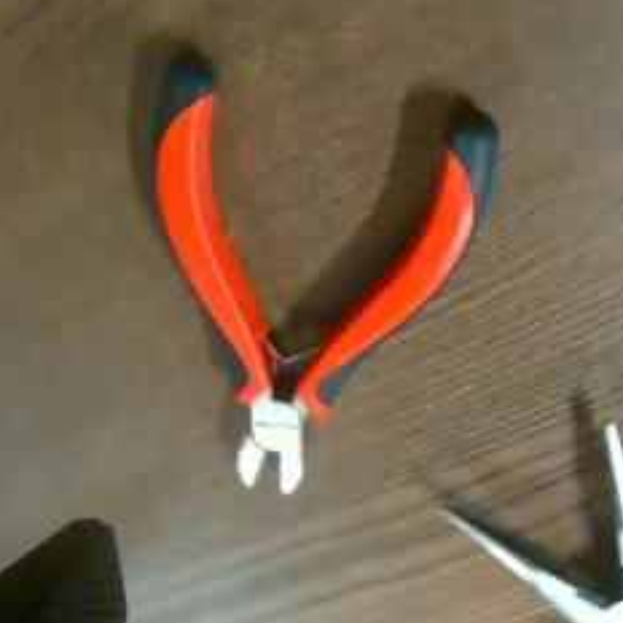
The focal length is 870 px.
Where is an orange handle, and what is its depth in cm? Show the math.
Location: (417, 277)
Edges: (322, 418), (495, 127)
Apparent size = sqrt((495 - 322)^2 + (418 - 127)^2) = 339 px
Actual size: about 8.2 cm
Distance = focal length * actual size / apparent size = 870 * 8.2 / 339 = 21.0 cm
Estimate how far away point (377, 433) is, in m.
0.225
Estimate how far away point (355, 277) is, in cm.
20.9
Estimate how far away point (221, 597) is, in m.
0.251
